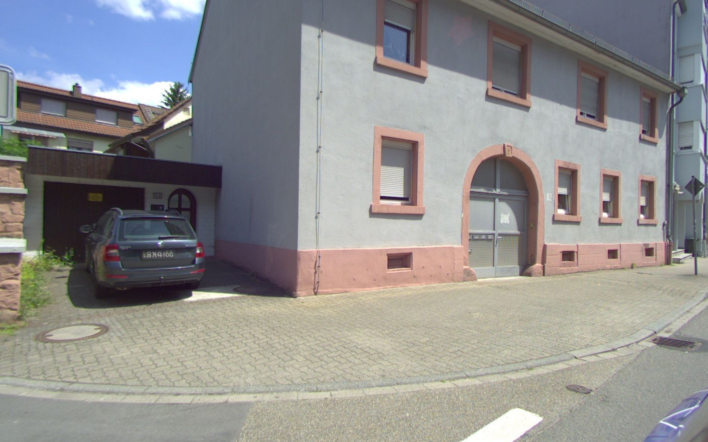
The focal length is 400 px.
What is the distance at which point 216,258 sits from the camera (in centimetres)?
1198

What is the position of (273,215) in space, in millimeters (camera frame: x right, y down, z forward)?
(-1685, -117, 8403)

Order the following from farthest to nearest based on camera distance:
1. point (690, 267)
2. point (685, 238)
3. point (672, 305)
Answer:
point (685, 238)
point (690, 267)
point (672, 305)

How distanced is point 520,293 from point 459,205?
2464 millimetres

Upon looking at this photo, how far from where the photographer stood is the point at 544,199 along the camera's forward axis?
1134 cm

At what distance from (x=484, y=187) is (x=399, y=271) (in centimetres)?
364

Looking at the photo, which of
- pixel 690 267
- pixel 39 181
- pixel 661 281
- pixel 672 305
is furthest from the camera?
pixel 690 267

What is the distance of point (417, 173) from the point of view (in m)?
8.97

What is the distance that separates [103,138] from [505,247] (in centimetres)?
2956

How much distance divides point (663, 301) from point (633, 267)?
249 inches

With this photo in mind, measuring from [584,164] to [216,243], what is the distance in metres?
11.6

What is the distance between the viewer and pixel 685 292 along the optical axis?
9.18 metres

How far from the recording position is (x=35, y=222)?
949cm

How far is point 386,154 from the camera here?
28.5 feet

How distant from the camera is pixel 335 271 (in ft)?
25.4

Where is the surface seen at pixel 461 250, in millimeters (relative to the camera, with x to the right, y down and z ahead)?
(2578, 672, 9575)

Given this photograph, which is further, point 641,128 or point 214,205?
point 641,128

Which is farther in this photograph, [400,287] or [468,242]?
[468,242]

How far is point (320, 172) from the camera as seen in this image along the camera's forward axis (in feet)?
24.9

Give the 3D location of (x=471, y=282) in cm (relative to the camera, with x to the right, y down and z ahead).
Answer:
(277, 139, 942)

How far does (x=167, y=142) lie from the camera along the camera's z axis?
580 inches

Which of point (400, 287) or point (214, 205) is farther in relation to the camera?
point (214, 205)

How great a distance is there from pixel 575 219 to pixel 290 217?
9142mm
